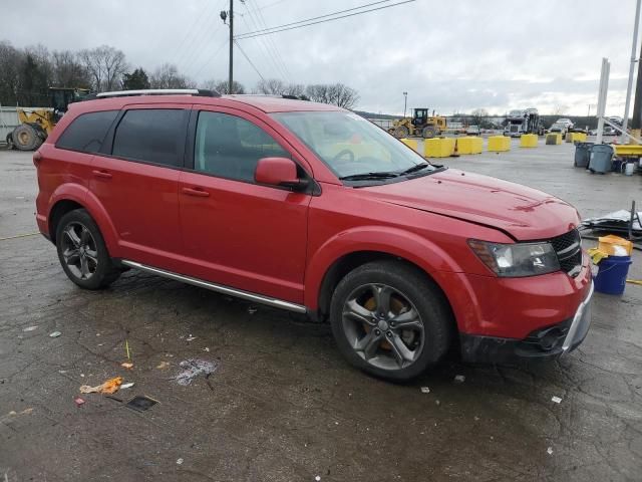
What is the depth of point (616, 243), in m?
5.109
